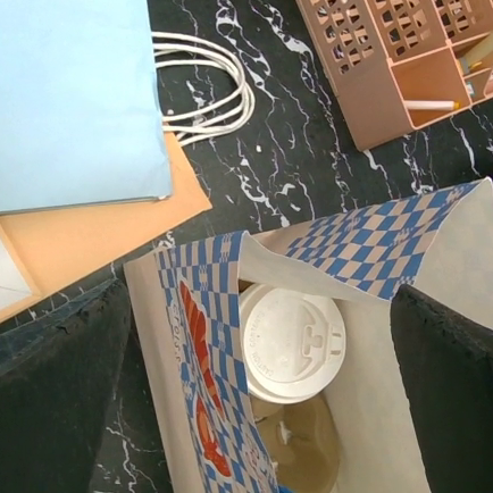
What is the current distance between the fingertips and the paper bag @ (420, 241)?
Roughly 9.3 centimeters
